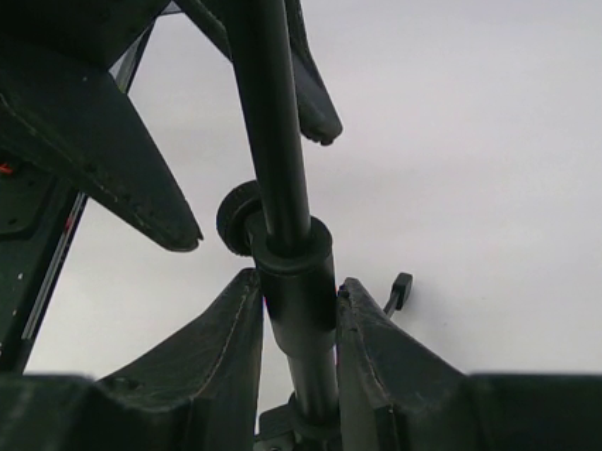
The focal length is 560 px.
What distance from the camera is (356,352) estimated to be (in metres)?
0.09

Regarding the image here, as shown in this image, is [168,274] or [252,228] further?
[168,274]

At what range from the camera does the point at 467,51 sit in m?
0.47

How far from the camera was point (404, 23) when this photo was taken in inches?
20.17

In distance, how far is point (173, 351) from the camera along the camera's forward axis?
0.09 metres

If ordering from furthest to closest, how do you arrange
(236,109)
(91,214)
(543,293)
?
1. (236,109)
2. (91,214)
3. (543,293)

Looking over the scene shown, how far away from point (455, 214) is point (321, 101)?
8.58 inches

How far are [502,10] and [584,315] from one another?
33.0 cm

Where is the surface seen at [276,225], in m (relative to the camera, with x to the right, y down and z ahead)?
(-0.005, 0.000, 0.121)

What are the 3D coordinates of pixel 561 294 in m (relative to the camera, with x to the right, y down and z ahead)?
(0.139, 0.037, 0.293)

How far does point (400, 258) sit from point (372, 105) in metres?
0.16

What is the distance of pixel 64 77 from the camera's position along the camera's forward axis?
0.17 metres

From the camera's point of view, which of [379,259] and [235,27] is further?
[379,259]

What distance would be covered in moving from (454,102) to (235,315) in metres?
0.36

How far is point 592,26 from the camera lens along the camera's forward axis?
1.515 feet

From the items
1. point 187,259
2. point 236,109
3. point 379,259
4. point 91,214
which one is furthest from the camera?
point 236,109

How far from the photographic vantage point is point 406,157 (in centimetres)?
38.6

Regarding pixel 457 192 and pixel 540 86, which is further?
pixel 540 86

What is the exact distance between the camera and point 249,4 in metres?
0.09

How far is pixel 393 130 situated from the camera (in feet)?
1.34

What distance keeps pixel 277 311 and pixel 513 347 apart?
185mm

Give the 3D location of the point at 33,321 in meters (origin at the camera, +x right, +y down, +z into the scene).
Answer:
(-0.166, 0.060, 0.345)

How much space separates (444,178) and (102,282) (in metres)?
0.23
